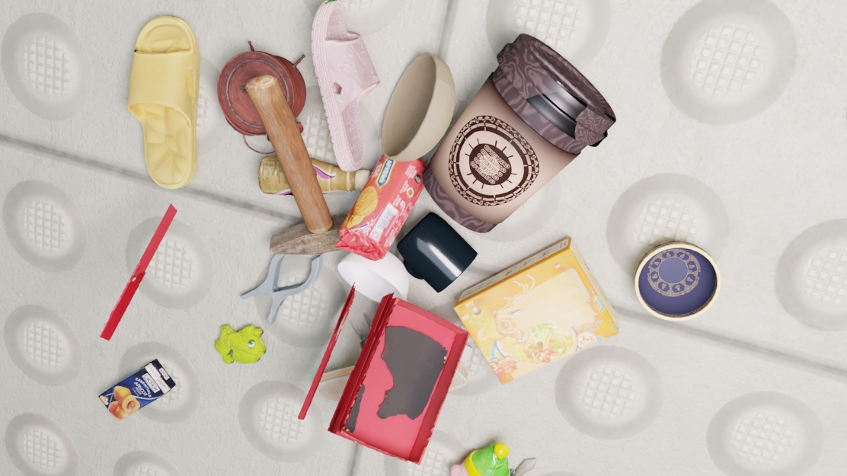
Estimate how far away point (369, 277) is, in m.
1.046
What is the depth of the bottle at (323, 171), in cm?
105.8
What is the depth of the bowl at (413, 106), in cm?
95.8
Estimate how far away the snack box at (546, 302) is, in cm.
103.7
